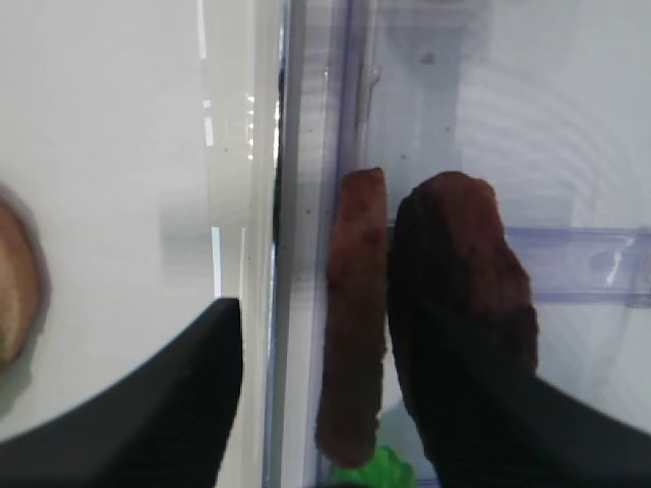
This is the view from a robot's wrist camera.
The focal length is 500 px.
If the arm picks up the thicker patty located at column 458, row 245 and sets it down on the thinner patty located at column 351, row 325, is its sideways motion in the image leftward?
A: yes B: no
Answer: A
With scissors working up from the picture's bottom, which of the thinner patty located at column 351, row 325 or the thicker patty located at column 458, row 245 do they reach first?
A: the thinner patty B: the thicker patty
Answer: A
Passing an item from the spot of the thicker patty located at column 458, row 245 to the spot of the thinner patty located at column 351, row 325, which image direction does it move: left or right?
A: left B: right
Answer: A
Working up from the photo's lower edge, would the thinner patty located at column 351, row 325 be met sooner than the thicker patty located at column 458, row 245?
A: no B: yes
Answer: B
